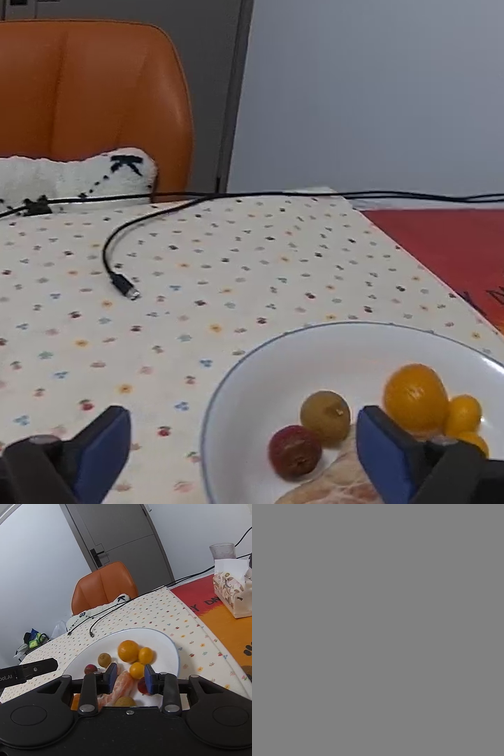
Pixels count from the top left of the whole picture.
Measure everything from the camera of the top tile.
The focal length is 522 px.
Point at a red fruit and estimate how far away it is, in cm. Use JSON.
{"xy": [294, 450], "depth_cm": 23.2}
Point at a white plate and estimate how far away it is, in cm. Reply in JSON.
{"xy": [244, 406], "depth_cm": 25.1}
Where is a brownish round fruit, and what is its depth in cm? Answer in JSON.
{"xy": [324, 416], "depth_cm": 25.1}
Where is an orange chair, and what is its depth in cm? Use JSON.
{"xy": [56, 105], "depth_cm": 76.6}
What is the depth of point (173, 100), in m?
0.724
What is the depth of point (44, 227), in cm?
43.9
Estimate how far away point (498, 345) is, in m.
0.367
